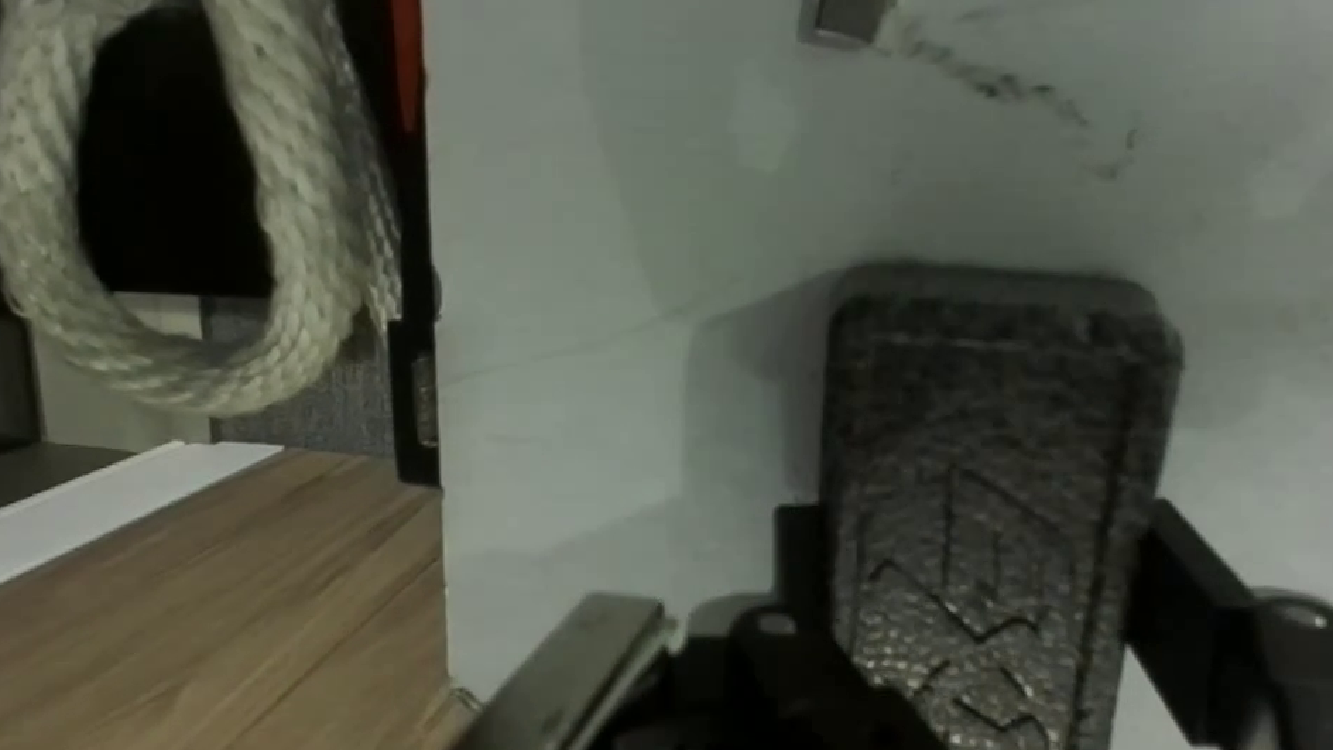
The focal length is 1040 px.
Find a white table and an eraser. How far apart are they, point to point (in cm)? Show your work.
White table: at (1311, 192), depth ≈ 16.0 cm
Eraser: at (990, 389), depth ≈ 15.3 cm
Offset in the image plane ≈ 5.9 cm
Depth offset = 16.0 - 15.3 = 0.7 cm
Total distance = √(offset in the image plane² + depth offset²) = √(5.9² + 0.7²) = 5.9 cm
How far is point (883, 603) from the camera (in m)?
0.16
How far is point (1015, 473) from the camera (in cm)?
15.6
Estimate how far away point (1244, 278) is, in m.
0.17
